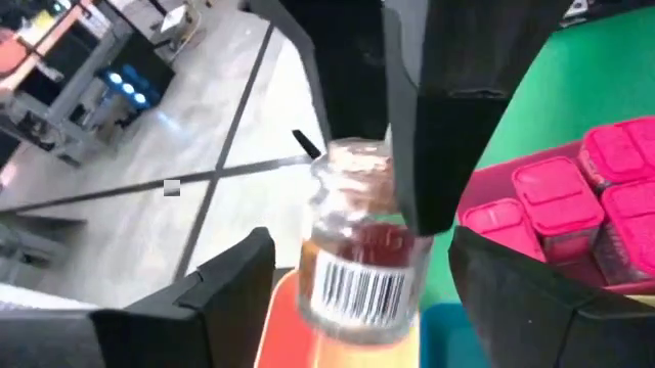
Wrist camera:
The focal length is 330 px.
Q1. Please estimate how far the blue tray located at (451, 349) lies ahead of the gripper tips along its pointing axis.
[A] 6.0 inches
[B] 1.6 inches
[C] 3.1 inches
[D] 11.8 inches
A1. [A]

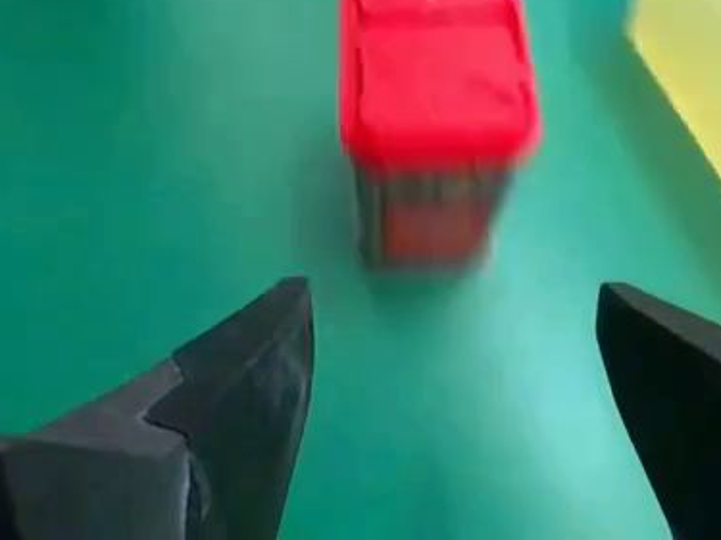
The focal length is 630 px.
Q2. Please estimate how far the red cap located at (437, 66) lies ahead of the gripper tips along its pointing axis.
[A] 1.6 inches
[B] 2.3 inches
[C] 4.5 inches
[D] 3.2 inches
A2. [A]

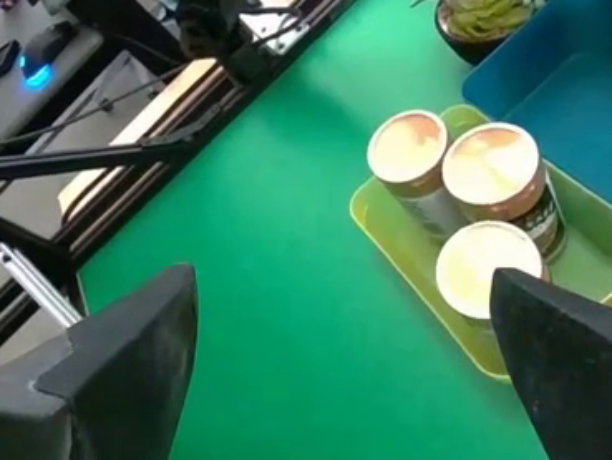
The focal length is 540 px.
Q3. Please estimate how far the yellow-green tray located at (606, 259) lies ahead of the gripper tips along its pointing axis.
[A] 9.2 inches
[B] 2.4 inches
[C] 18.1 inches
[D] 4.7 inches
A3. [A]

